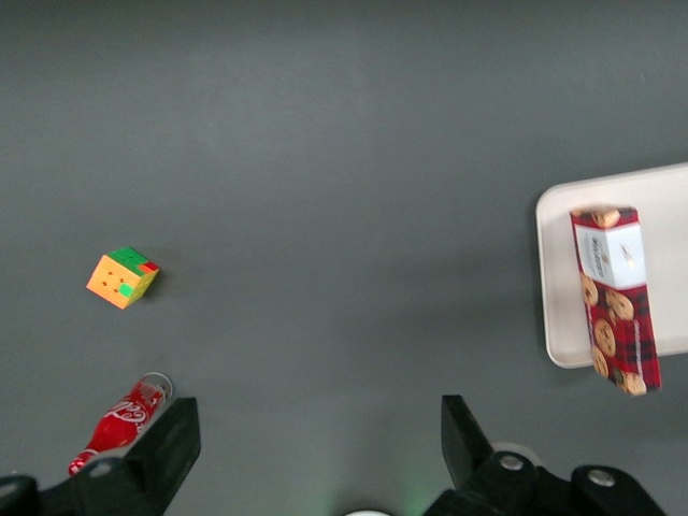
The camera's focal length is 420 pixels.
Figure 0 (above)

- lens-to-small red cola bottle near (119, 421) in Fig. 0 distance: 520mm
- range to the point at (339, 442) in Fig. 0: 662mm
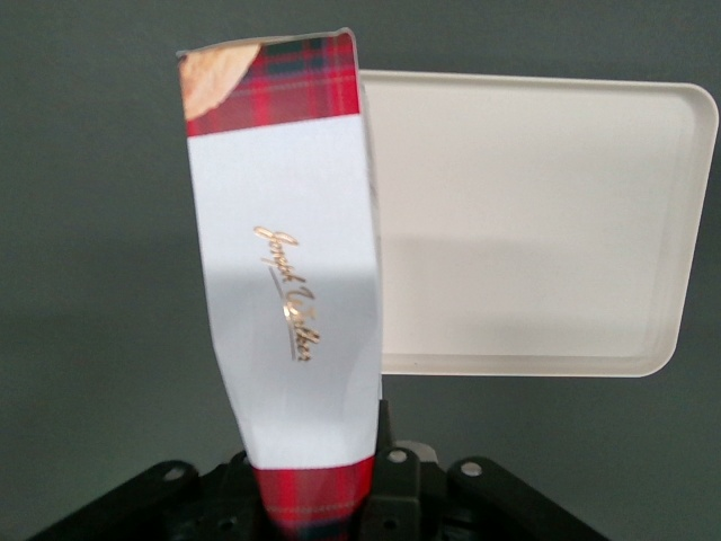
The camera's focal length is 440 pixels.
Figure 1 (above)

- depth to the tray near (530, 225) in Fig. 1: 403mm
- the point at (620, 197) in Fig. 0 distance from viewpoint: 557mm
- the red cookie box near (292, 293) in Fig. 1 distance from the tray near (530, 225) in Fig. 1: 357mm
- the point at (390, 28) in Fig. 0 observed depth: 520mm
